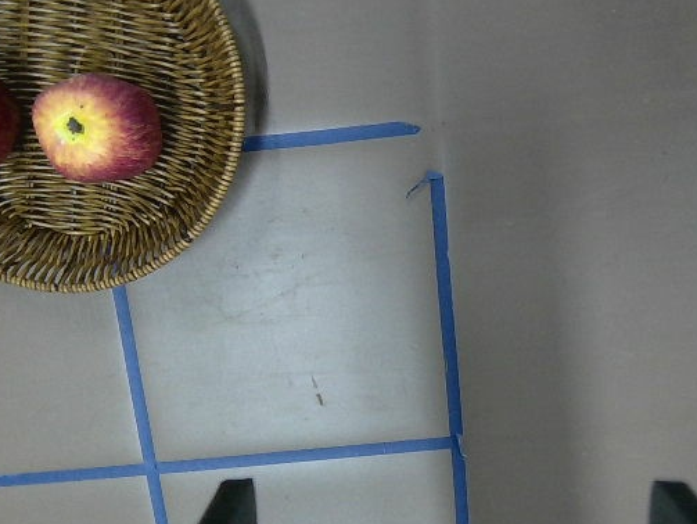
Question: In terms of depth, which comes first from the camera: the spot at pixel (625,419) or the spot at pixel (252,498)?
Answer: the spot at pixel (252,498)

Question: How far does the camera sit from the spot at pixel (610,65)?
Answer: I'd estimate 43.9 cm.

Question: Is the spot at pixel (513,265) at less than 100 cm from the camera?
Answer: Yes.

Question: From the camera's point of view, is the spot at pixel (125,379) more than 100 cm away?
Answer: No.

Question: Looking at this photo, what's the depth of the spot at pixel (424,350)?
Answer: The depth is 47.9 cm.

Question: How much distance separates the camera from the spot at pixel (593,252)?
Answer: The depth is 45.9 cm.

